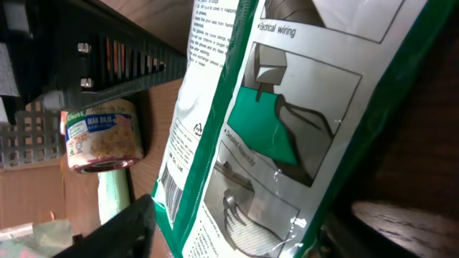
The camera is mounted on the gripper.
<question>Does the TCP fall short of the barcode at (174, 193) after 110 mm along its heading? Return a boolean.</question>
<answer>False</answer>
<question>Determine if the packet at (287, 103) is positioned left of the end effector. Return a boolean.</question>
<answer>False</answer>
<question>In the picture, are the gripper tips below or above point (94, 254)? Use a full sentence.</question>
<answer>In the picture, the gripper tips are above point (94, 254).</answer>
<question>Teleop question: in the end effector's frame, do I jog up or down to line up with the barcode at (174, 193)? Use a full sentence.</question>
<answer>To aim directly at the barcode at (174, 193), the end effector must shift, in its own frame, down.</answer>
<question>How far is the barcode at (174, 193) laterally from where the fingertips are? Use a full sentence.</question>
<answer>Taken left-right from the claw, the barcode at (174, 193) is located 4 cm left.</answer>
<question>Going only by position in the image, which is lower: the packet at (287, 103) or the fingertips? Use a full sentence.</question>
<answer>In the image, the fingertips appear lower than the packet at (287, 103).</answer>
